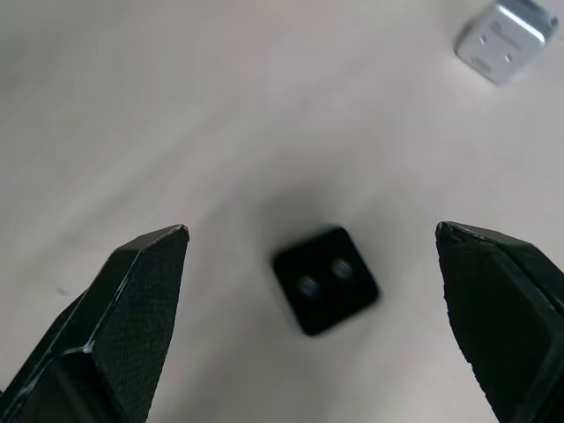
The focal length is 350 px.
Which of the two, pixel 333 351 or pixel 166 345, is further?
pixel 333 351

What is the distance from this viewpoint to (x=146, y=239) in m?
0.084

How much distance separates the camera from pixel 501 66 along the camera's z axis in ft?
0.771

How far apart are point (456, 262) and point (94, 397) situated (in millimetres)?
84

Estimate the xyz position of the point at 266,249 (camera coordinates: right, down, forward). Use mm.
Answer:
(-5, 19, 174)

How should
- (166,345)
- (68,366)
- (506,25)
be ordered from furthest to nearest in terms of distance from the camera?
(506,25) → (166,345) → (68,366)

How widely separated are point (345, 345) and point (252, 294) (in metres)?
0.047

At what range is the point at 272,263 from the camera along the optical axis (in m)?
0.171

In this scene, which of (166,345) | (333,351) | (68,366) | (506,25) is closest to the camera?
(68,366)

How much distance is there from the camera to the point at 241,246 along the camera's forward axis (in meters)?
0.172

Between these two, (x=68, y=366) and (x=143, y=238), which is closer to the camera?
(x=68, y=366)

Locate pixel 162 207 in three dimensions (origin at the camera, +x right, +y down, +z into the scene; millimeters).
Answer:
(-58, -2, 176)

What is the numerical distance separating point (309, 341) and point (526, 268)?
0.347 feet

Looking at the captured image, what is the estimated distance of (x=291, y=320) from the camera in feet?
0.525

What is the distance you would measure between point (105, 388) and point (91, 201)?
0.137 meters

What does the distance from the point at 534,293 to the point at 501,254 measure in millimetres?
11

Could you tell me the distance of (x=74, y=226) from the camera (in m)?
0.168

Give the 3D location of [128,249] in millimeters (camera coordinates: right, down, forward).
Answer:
(-32, 8, 74)

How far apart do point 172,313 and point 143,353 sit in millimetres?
18

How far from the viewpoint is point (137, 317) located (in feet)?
0.223

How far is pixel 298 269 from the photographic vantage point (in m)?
0.171

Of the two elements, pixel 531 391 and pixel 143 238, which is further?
pixel 143 238

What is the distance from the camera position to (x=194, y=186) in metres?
0.184
